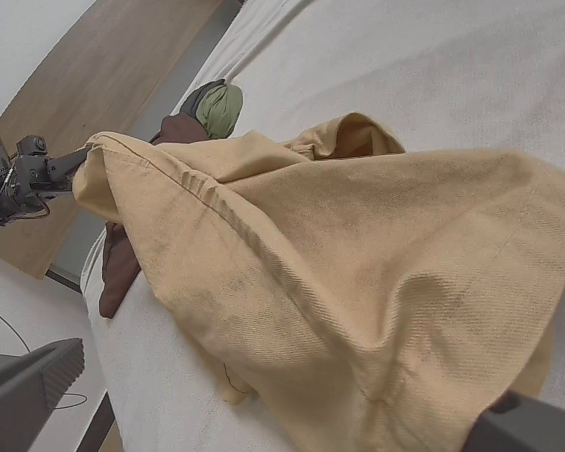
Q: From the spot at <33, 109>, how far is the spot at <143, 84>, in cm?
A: about 39.0 cm
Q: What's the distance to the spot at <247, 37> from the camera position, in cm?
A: about 73.5 cm
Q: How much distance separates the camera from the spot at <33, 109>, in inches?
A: about 28.1 in
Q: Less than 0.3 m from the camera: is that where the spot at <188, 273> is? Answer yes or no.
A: yes
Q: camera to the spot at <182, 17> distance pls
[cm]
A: about 98.0 cm
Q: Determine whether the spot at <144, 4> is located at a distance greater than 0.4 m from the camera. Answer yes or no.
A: yes
